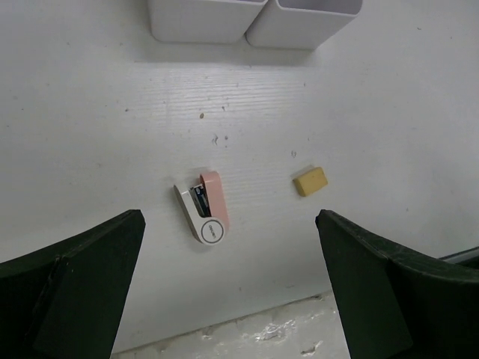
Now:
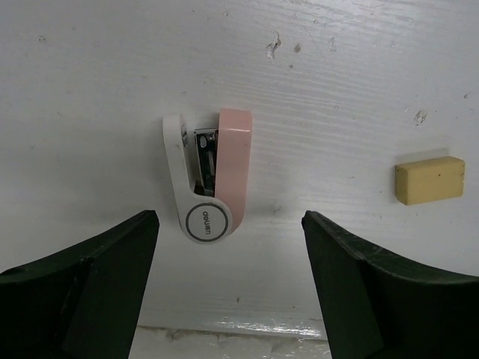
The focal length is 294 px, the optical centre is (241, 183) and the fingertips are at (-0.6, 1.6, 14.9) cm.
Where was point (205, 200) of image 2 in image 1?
[208, 219]
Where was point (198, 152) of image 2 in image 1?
[197, 197]
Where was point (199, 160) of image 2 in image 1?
[198, 200]
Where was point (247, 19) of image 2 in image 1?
[199, 131]
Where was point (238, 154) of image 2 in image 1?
[217, 191]
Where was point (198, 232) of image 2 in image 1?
[209, 238]
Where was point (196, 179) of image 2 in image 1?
[199, 211]
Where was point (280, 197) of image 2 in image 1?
[243, 212]
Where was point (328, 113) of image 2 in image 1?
[251, 163]
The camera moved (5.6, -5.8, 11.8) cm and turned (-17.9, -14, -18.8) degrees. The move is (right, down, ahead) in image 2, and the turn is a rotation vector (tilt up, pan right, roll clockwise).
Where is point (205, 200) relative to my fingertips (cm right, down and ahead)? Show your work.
Match in image 1: (208, 219)
Lens distortion: small
Corrected for the turn = (208, 219) rotated by (17.9, 14, 18.8) degrees = (285, 127)
Disparity in x = 285 - 205 = 80 px
Pixels from centre = 285 - 241 = 44 px
Depth = (focal length · move right - pixels from centre · move ahead) / disparity = (294 · 5.6 - 44 · 11.8) / 80 = (1646.4 - 519.2) / 80 = 1127.2 / 80 = 14.1 cm
Right of the camera = (x - centre x) · depth / focal length = (205 - 241) · 14.1 / 294 = -1.7 cm
Down from the camera = (y - centre y) · depth / focal length = (200 - 183) · 14.1 / 294 = 0.8 cm
From the fingertips = (right, down, depth) - fingertips = (-1.7, 0.8, 14.1) - (-0.6, 1.6, 14.9) = (-1.1, -0.8, -0.8) cm
Between the fingers? maybe
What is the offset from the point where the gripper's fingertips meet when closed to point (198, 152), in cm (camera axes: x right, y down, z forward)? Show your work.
Match in image 1: (197, 197)
Lens distortion: small
Corrected for the turn = (197, 197) rotated by (17.9, 14, 18.8) degrees = (282, 101)
Disparity in x = 282 - 198 = 84 px
Pixels from centre = 282 - 241 = 41 px
Depth = (focal length · move right - pixels from centre · move ahead) / disparity = (294 · 5.6 - 41 · 11.8) / 84 = (1646.4 - 483.8) / 84 = 1162.6 / 84 = 13.8 cm
Right of the camera = (x - centre x) · depth / focal length = (198 - 241) · 13.8 / 294 = -2.0 cm
Down from the camera = (y - centre y) · depth / focal length = (152 - 183) · 13.8 / 294 = -1.5 cm
From the fingertips = (right, down, depth) - fingertips = (-2.0, -1.5, 13.8) - (-0.6, 1.6, 14.9) = (-1.4, -3.1, -1.1) cm
Between the fingers? no
